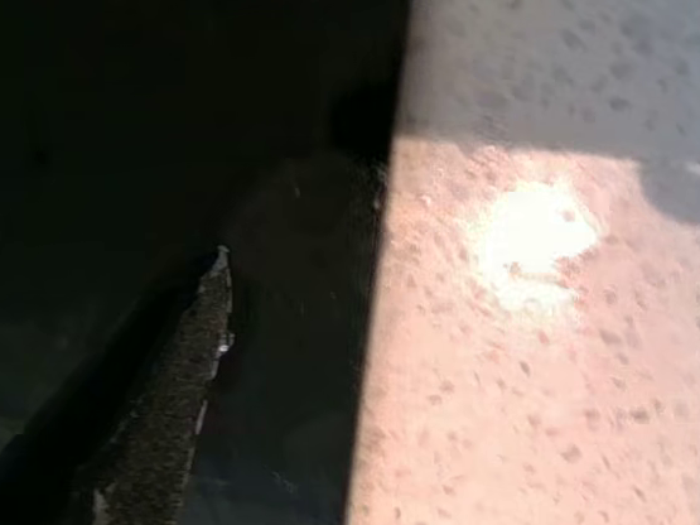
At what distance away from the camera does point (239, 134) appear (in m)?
0.176

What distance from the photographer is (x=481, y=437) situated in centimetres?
20.1

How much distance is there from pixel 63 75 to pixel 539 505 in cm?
15.0

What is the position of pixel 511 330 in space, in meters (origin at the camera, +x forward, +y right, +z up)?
(0.187, 0.038, -0.015)

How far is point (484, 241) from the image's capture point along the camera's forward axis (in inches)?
7.04

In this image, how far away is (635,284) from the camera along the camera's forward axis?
0.585 feet

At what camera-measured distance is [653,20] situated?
0.155 m

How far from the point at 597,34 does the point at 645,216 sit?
3.9 centimetres

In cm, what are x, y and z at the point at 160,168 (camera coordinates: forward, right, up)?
(18.2, -3.9, 2.0)

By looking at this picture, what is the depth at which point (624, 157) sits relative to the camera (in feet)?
0.546

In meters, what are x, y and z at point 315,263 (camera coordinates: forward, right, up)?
(0.186, -0.007, 0.000)

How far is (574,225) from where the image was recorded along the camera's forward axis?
0.571ft

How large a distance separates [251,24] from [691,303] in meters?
0.111

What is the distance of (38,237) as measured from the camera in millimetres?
194

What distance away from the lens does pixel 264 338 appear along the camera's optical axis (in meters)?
0.196

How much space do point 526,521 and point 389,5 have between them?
0.133 metres

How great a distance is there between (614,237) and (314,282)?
0.220 ft

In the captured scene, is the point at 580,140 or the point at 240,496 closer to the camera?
the point at 580,140

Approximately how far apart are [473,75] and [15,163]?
0.100m
